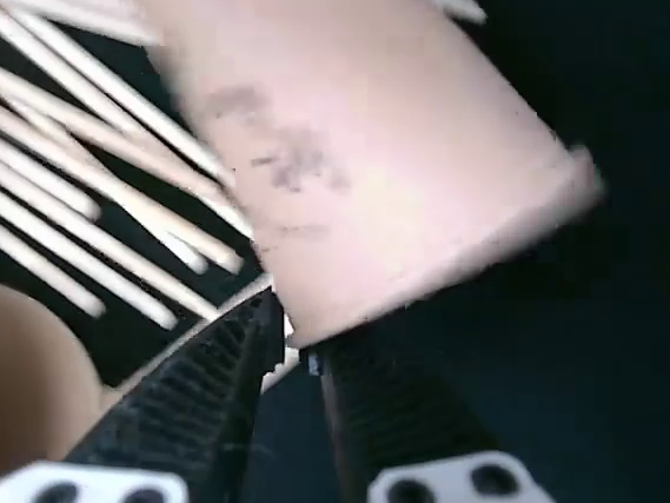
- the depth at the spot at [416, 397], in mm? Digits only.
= 98
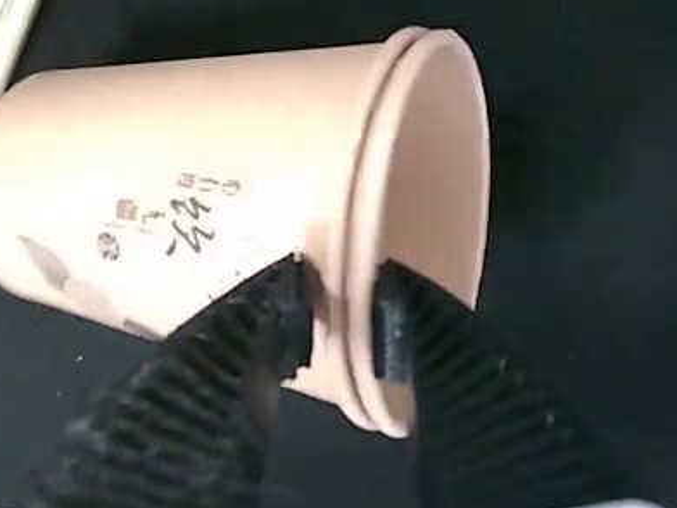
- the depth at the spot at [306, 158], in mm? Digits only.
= 130
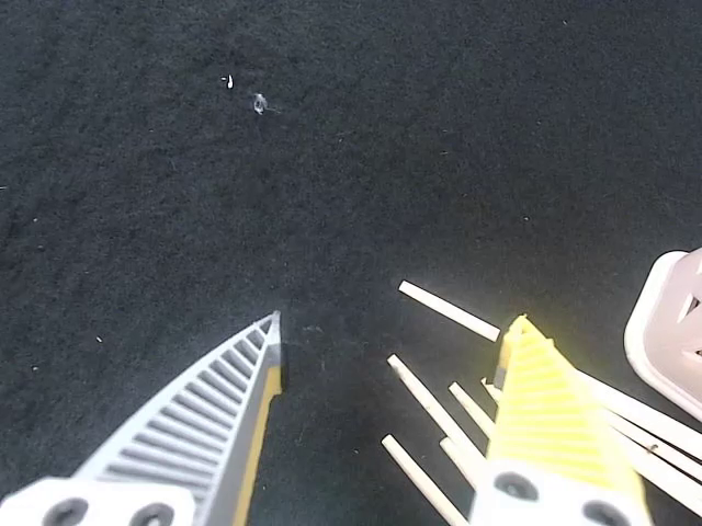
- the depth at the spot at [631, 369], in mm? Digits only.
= 221
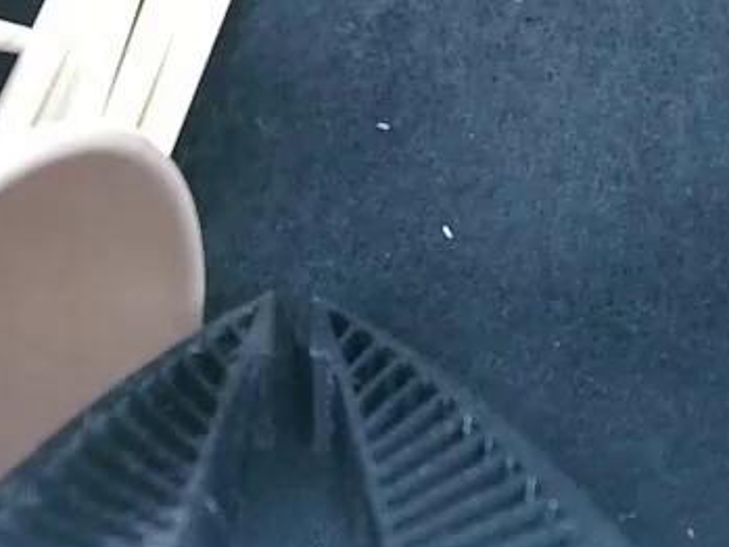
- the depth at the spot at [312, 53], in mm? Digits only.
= 137
